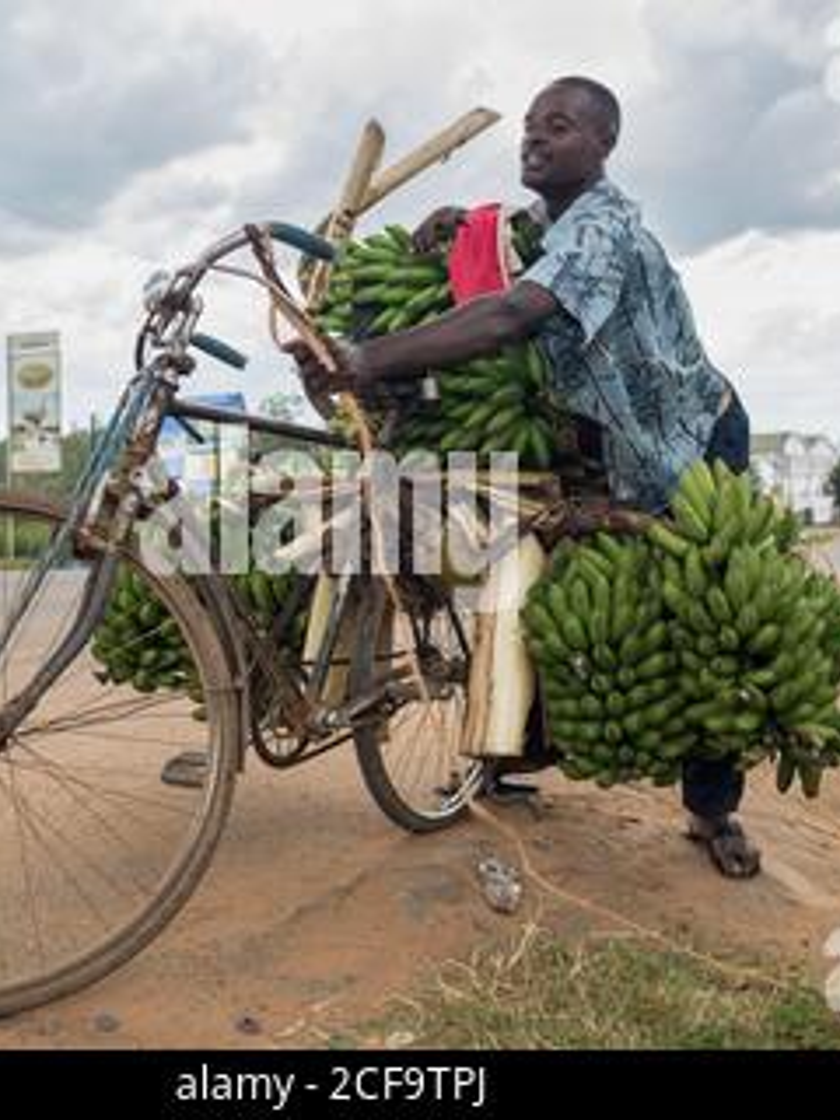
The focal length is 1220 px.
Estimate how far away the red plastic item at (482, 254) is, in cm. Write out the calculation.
Edge pixels: (474, 206), (480, 297)
Physical size ≈ 23.9 cm
Size in pixels = √((480 − 474)² + (297 − 206)²) = 91 px
Distance from the camera = focal length × physical size ÷ size in pixels = 1220 × 23.9 ÷ 91 = 320.4 cm
